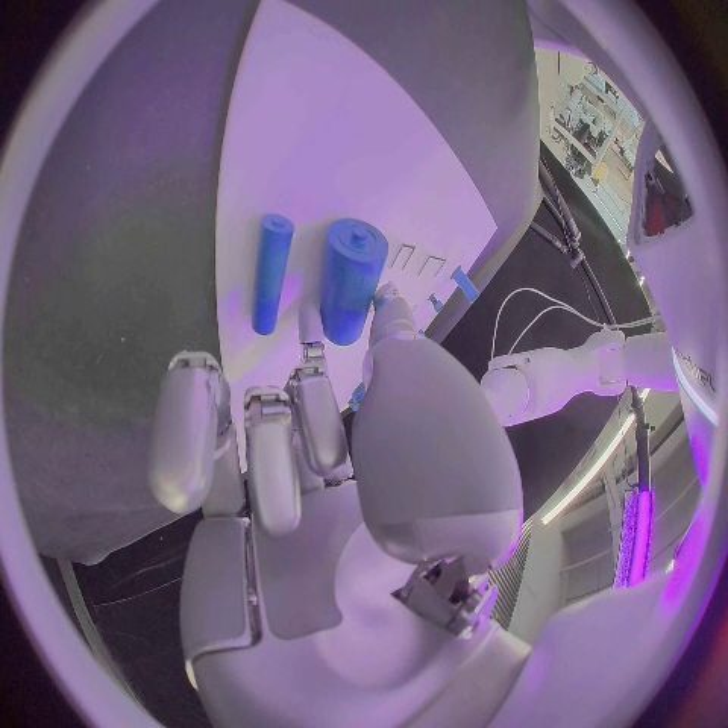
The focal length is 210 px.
Prompt: Along the viewing direction, how far away is the thin rod at (272,272)? Tell me briefly.
Response: 3.2 inches from the camera.

Prompt: Say how far the spot at pixel (275,238) is from the thin rod at (272,272). Tell me briefly.
Response: Close to 0.5 inches.

Prompt: What's the range from the camera to the spot at pixel (240,269)? Answer in a sentence.
Response: It's about 3.2 inches away.

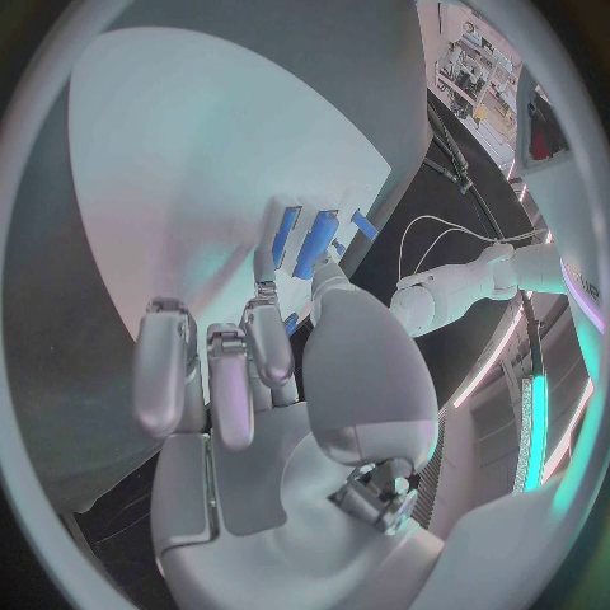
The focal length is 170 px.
Prompt: Along the viewing direction, how far away is the block at (319,243)? Tell me briefly.
Response: 5.9 inches from the camera.

Prompt: Say how far the spot at pixel (413,181) is from the block at (319,243). Tell me briefly.
Response: Close to 26.8 inches.

Prompt: What's the range from the camera to the spot at pixel (351,148)? Answer in a sentence.
Response: It's about 5.3 inches away.

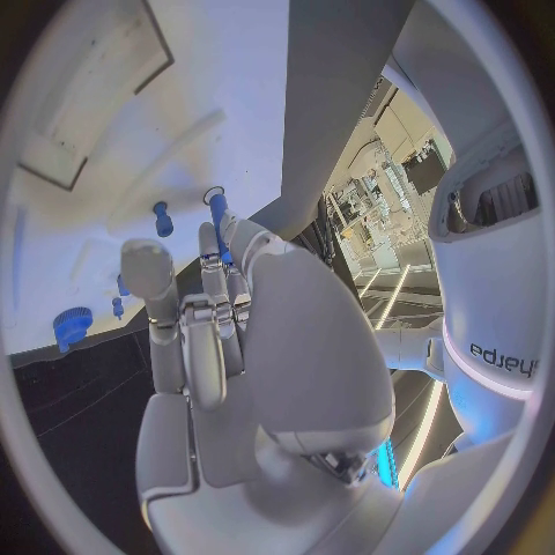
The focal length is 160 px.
Prompt: Along the viewing direction, how far away is the spot at pixel (154,162)? Tell me briefly.
Response: 2.8 inches from the camera.

Prompt: Say how far the spot at pixel (215,118) is from the spot at pixel (312,180). Tell me briefly.
Response: Close to 8.8 inches.

Prompt: What's the range from the camera to the spot at pixel (312,180)? Answer in a sentence.
Response: It's about 10.3 inches away.

